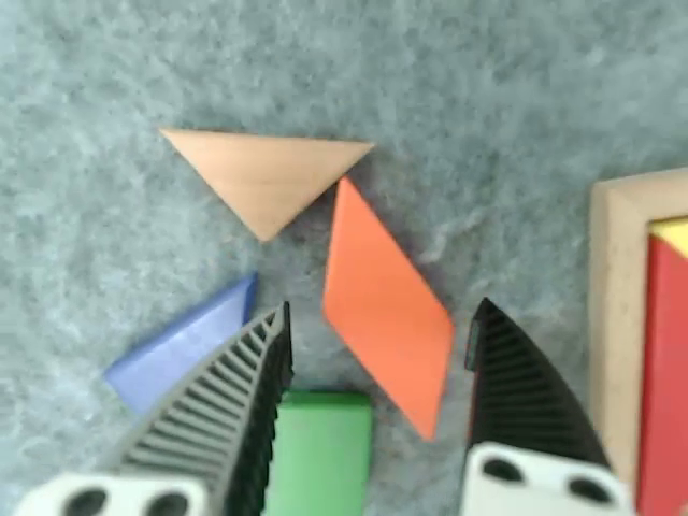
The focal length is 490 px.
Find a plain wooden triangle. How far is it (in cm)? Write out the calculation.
Location: (267, 175)
Endpoints: (259, 240), (267, 136)
Size in the image = √((267 − 259)² + (240 − 136)²) = 104 px
Physical size ≈ 2.3 cm
Depth = focal length × physical size ÷ size in the image = 490 × 2.3 ÷ 104 = 10.8 cm
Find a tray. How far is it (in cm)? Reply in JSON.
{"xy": [613, 324], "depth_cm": 11.8}
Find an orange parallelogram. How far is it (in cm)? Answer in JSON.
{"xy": [387, 306], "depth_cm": 11.1}
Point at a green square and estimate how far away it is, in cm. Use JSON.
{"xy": [320, 453], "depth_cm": 12.7}
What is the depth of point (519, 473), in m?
0.073
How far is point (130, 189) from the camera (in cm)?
11.5
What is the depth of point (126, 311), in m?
0.123
